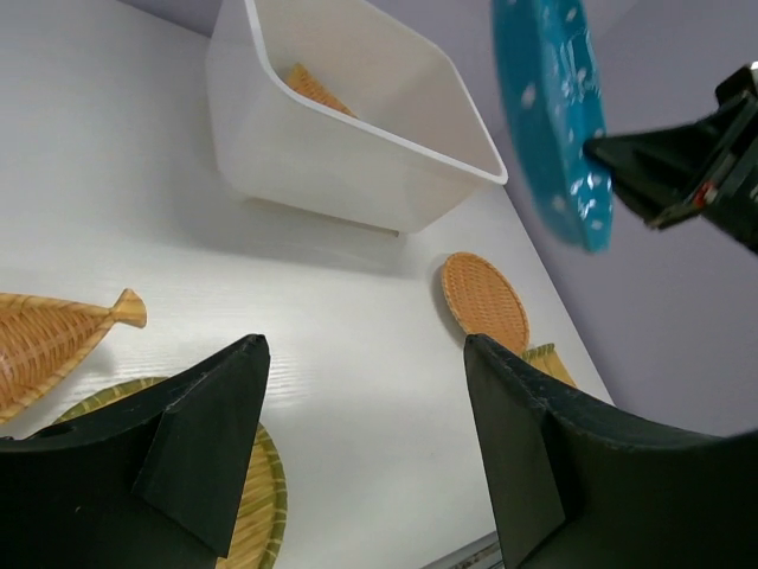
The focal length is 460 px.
1. How far must the jaws travel forward to reach the level of the white plastic bin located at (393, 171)?
(A) 174 mm (B) 339 mm
(B)
2. With respect to the gripper, is the white plastic bin located on the left or on the right?
(A) left (B) right
(B)
